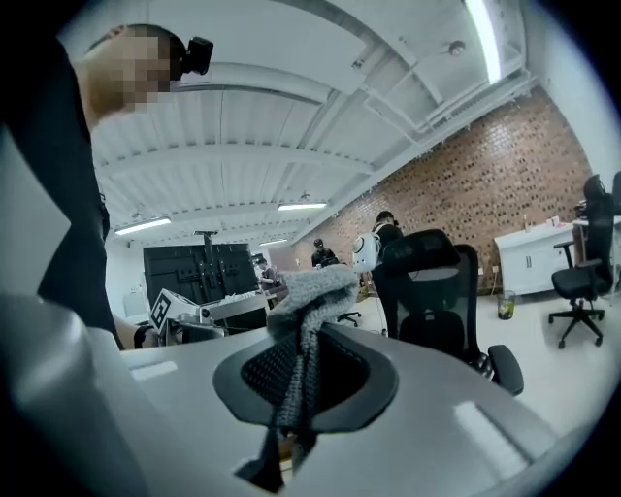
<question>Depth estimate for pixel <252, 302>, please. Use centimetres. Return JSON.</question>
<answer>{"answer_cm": 79.2}</answer>
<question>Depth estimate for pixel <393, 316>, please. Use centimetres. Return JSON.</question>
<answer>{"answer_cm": 67.0}</answer>
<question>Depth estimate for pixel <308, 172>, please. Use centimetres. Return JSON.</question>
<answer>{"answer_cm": 269.8}</answer>
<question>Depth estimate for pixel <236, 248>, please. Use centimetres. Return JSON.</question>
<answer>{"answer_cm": 172.9}</answer>
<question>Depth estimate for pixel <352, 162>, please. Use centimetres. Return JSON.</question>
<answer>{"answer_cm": 258.9}</answer>
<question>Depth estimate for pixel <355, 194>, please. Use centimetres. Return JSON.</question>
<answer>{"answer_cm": 339.0}</answer>
